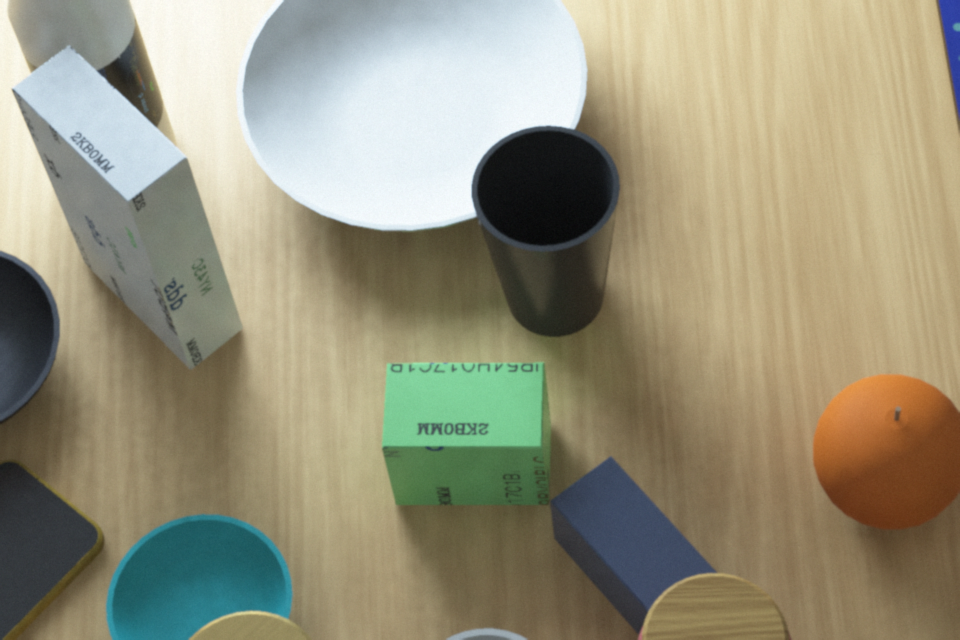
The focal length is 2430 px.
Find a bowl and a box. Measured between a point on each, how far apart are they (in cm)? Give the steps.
Bowl: at (401, 99), depth: about 132.7 cm
Box: at (467, 433), depth: about 115.5 cm
Gap across the image: about 17.8 cm
Depth gap = 132.7 - 115.5 = 17.2 cm
Straight-line distance = sqrt(gap across the image^2 + depth gap^2) = sqrt(17.8^2 + 17.2^2) = 24.8 cm
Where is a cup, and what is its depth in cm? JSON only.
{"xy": [548, 208], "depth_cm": 124.0}
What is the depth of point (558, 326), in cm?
124.0
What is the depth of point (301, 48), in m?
1.33
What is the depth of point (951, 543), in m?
1.18
